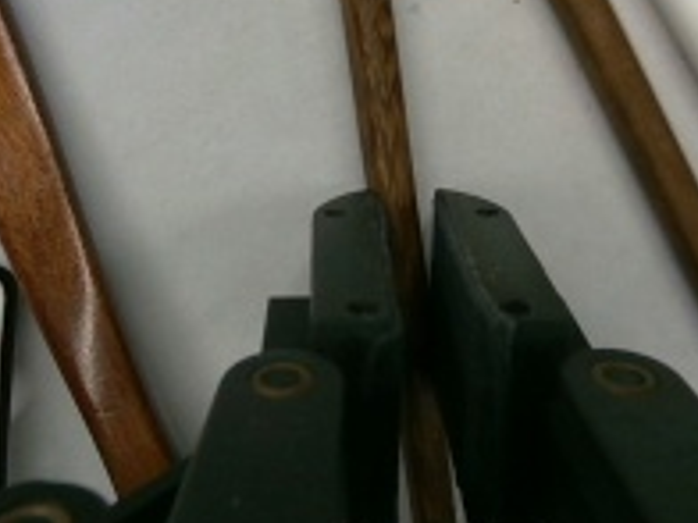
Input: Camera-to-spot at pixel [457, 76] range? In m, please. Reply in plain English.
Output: The spot at pixel [457, 76] appears at a camera distance of 0.110 m.
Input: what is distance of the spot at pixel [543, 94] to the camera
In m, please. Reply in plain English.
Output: The camera sees the spot at pixel [543, 94] at a depth of 0.110 m.
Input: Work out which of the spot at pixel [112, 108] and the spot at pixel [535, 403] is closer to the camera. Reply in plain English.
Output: Between the spot at pixel [112, 108] and the spot at pixel [535, 403], the lens is nearest to the spot at pixel [535, 403].
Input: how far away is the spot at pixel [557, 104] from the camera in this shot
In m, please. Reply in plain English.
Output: The spot at pixel [557, 104] appears at a camera distance of 0.110 m.
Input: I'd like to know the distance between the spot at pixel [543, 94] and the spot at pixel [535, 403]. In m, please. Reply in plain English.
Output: Going straight from the spot at pixel [543, 94] to the spot at pixel [535, 403] covers 0.060 m.
